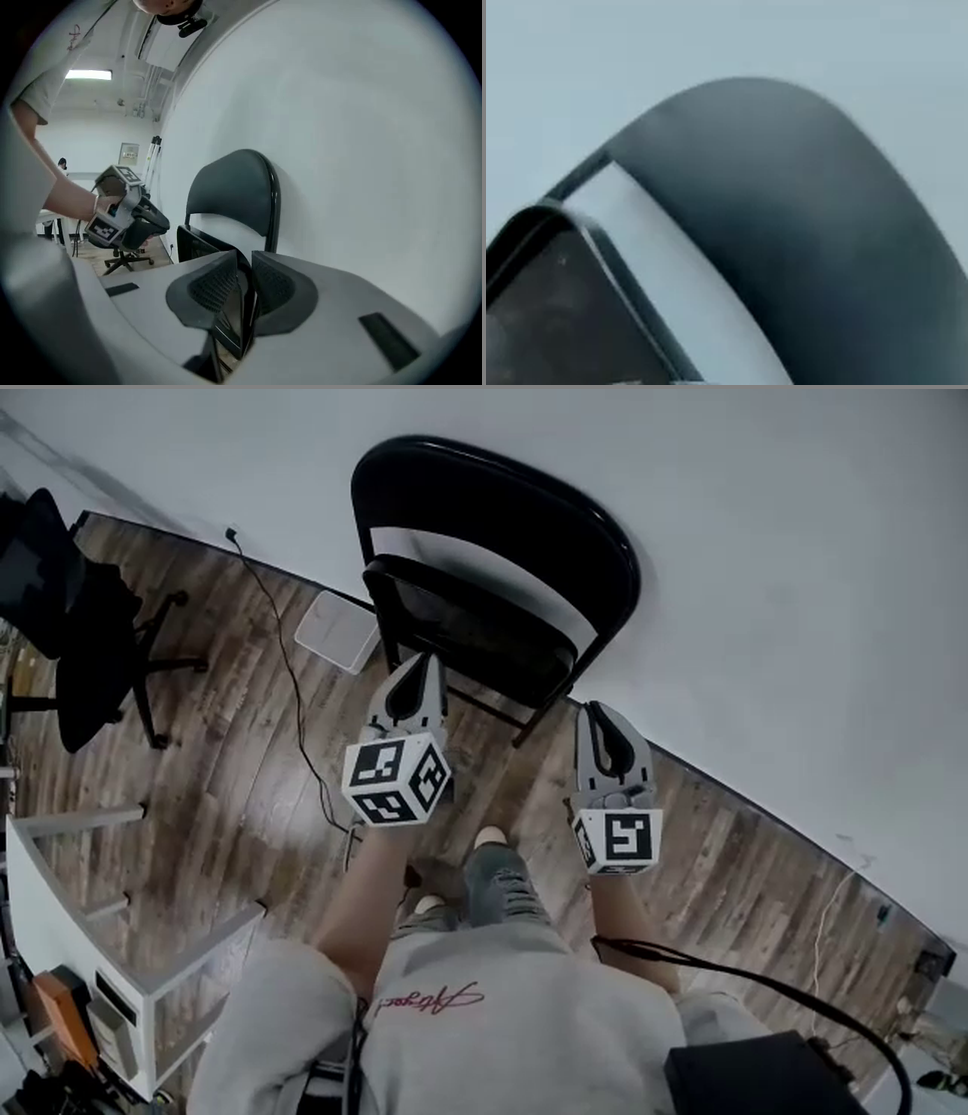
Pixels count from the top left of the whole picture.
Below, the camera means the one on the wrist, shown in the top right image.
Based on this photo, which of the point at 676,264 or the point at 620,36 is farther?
the point at 620,36

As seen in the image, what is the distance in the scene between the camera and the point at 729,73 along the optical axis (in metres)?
0.308

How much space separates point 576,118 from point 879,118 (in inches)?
14.24

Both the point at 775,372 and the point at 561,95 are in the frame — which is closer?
the point at 775,372

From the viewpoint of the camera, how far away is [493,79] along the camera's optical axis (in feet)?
1.292

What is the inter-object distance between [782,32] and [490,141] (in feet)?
1.600

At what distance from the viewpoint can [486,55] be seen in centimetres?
41.8

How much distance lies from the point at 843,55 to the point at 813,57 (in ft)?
0.108

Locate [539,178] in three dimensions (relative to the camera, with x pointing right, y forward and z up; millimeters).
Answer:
(-263, 324, 32)

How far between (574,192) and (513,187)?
0.463 ft

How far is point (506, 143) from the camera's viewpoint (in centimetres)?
35.3

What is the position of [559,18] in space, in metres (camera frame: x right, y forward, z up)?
(-0.267, 0.384, 0.325)

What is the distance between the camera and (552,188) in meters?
0.314

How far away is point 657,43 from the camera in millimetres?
333

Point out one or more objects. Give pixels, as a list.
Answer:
- folding chair (798, 246)

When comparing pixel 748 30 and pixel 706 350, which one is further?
pixel 748 30

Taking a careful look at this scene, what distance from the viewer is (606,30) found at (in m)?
0.353

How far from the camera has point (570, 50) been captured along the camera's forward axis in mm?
360
